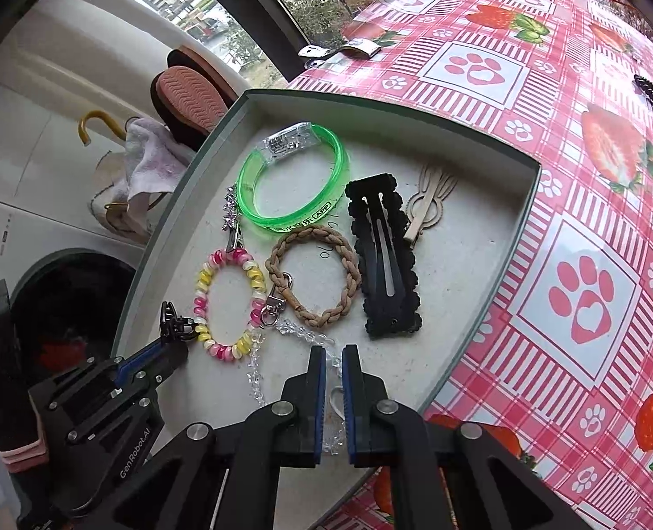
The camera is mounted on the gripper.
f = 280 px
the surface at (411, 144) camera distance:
14 centimeters
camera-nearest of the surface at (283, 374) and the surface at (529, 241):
The surface at (529, 241)
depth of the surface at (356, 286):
14 centimeters
